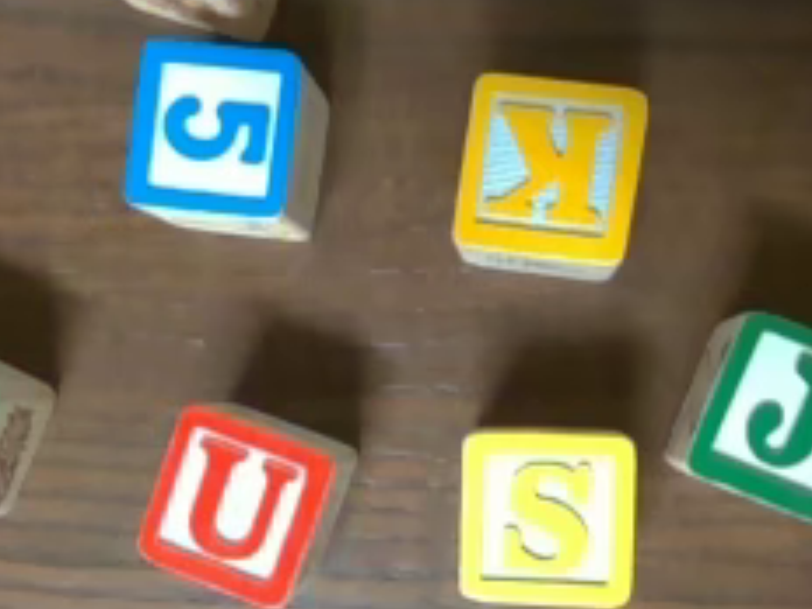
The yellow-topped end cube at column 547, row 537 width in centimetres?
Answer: roughly 2.9 centimeters
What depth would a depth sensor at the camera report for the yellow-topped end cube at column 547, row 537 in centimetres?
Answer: roughly 19.9 centimeters
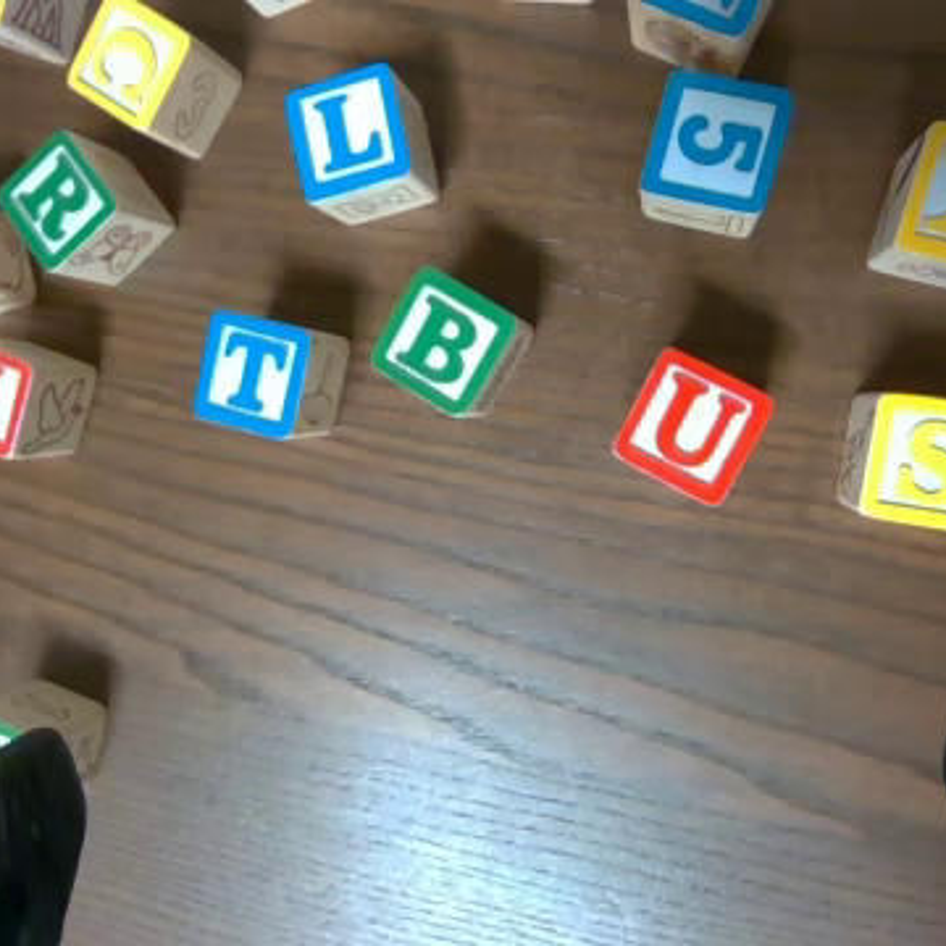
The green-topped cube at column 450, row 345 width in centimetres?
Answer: roughly 3.3 centimeters
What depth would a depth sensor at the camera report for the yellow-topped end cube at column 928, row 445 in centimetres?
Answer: roughly 19.7 centimeters
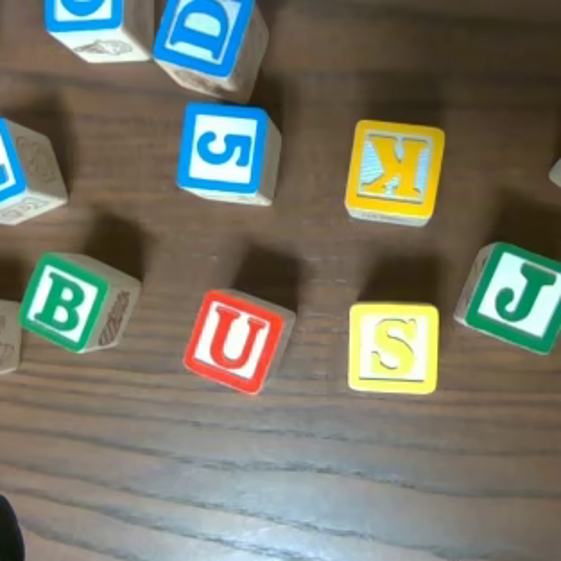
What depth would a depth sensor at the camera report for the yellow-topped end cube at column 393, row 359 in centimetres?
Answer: roughly 19.9 centimeters
